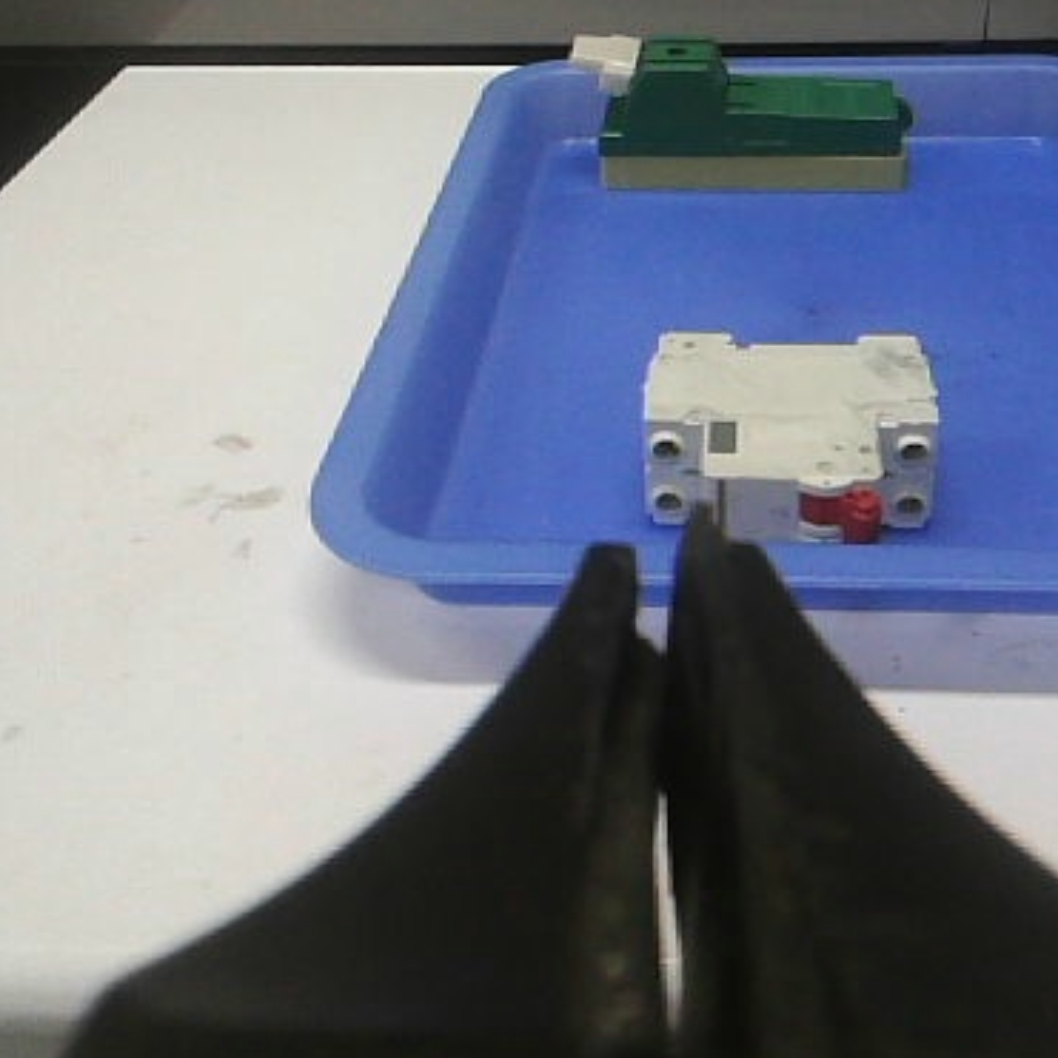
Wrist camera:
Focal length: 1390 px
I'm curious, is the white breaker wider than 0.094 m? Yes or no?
no
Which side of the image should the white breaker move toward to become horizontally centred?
left
